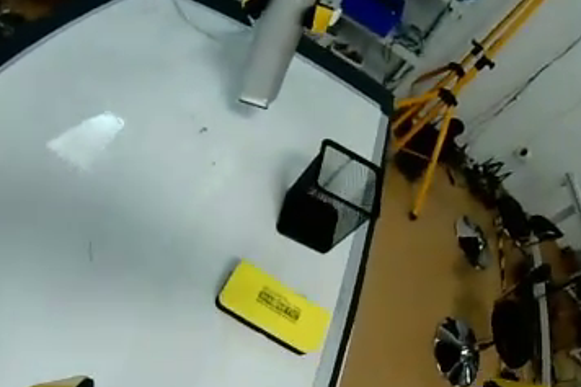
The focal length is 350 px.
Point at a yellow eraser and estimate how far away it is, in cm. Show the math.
Pixel: (253, 294)
Edge pixels: (227, 281), (323, 339)
Size in the image = √((323 - 227)² + (339 - 281)²) = 112 px
True size ≈ 11.4 cm
Depth = focal length · true size / size in the image = 350 · 11.4 / 112 = 35.6 cm
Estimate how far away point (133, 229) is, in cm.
32.5
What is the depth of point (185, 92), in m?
0.44
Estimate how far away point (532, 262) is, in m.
2.27
